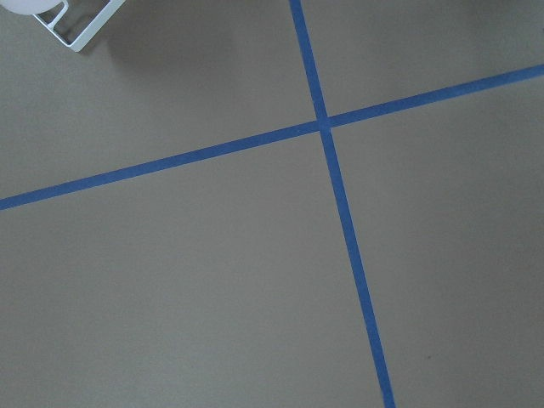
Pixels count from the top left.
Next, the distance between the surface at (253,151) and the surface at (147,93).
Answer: Around 0.112 metres.
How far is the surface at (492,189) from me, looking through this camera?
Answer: Around 0.351 metres.
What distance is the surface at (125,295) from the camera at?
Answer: Around 0.373 metres.
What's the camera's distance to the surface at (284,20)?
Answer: Around 0.355 metres.
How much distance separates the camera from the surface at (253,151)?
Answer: Around 0.361 metres.
